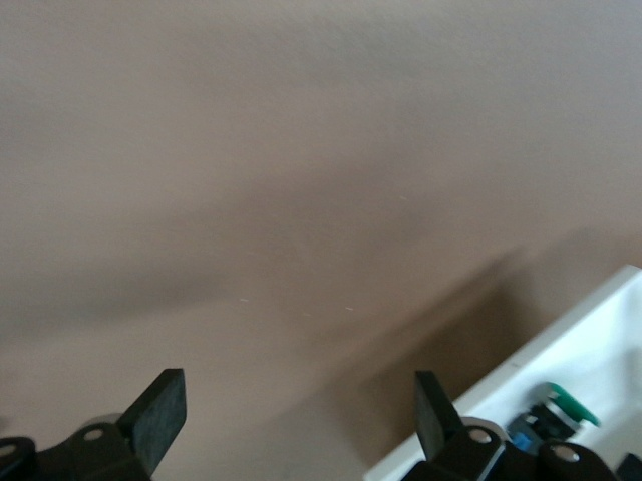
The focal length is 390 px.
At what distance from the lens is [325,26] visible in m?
0.215

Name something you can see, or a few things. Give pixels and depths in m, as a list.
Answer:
- green cap (570, 403): 0.310 m

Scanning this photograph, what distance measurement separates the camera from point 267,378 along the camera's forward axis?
0.307 metres

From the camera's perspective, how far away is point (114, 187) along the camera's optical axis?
0.209 m

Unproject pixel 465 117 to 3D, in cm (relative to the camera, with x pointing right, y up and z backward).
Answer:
(10.1, 9.0, -27.4)

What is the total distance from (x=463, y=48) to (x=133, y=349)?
0.292 meters

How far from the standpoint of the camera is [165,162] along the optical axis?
21.3 centimetres

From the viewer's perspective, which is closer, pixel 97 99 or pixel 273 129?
pixel 97 99

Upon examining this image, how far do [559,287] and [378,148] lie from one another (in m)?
0.285

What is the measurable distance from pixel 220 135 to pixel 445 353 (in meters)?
0.295

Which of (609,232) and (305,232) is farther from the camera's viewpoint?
(609,232)

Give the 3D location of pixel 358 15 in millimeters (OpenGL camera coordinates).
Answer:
(19, 130, -218)

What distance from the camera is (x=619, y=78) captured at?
315 mm

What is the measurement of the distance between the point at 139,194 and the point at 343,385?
23.2 centimetres

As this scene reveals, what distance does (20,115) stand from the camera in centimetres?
18.1

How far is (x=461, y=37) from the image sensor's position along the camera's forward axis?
24.7cm

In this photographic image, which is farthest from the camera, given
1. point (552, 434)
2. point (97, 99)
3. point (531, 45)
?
point (552, 434)

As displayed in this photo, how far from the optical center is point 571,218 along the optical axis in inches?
14.56
